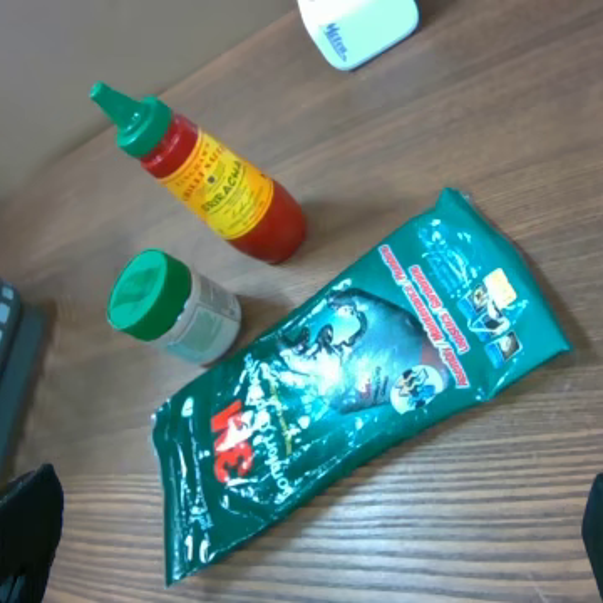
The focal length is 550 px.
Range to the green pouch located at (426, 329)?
Approx. 32.1 cm.
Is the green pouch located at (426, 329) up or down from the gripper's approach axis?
Down.
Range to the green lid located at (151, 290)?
Approx. 38.0 cm.
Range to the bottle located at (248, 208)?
Approx. 39.1 cm.
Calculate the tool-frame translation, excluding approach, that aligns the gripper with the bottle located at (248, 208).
Left 5.5 cm; down 3.1 cm.
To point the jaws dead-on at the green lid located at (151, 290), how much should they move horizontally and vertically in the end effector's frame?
Left 12.2 cm; down 8.1 cm.
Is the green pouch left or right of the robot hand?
Right.
